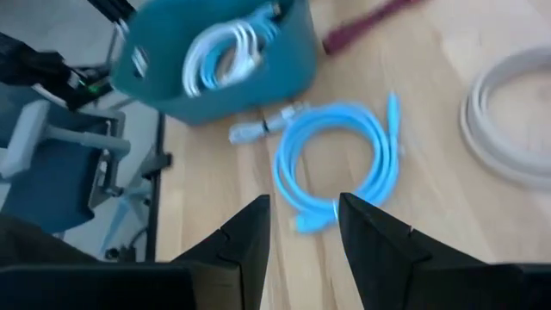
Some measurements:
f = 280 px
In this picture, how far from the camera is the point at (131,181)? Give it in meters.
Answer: 1.697 m
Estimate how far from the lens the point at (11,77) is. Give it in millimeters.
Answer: 525 mm
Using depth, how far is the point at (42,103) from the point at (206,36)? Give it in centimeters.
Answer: 77.5 cm
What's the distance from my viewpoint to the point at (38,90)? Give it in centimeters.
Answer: 59.2 cm
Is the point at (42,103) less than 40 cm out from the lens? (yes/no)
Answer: no
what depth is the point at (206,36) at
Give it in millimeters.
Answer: 435 mm
